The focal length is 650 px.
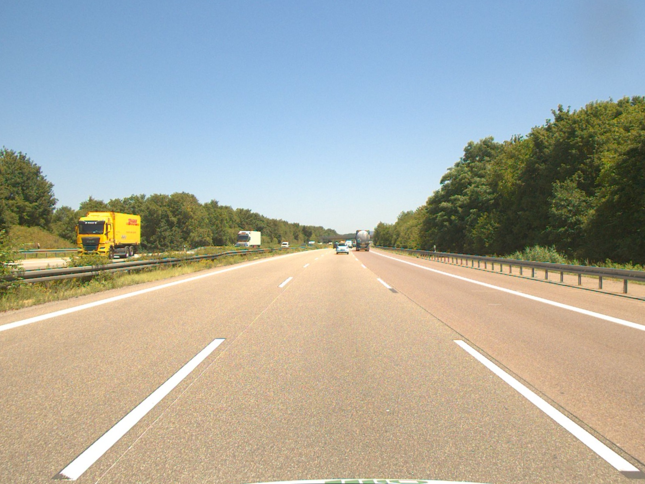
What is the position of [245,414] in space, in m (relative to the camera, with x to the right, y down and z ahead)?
(-0.69, 1.47, 5.85)

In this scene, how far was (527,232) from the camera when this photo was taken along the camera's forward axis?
183 ft

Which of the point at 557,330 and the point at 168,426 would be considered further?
the point at 557,330

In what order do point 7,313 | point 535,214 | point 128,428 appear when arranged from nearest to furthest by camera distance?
point 128,428
point 7,313
point 535,214

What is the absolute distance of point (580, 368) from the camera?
26.7 feet

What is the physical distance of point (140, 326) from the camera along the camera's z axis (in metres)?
11.9

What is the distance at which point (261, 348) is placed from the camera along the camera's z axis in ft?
30.8

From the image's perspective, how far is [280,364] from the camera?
27.4 feet

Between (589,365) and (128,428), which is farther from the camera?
(589,365)

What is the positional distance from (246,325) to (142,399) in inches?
221

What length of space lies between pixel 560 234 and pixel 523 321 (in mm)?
39412

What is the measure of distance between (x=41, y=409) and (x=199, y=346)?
3.64 m

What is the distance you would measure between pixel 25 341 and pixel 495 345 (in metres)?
7.13

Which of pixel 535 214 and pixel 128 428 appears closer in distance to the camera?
pixel 128 428

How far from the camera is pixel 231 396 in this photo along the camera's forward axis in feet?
21.6

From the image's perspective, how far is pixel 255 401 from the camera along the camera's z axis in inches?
250

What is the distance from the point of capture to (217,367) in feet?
26.3

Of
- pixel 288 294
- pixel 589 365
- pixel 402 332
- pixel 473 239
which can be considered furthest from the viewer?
pixel 473 239

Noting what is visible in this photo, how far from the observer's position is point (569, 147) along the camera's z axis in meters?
51.9

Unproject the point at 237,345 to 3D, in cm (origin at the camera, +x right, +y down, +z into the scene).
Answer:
(-127, 147, 975)

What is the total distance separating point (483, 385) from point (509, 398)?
2.06ft

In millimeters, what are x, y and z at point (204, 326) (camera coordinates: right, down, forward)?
(-2117, 1453, 11787)

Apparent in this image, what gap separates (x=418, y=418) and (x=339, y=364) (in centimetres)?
270
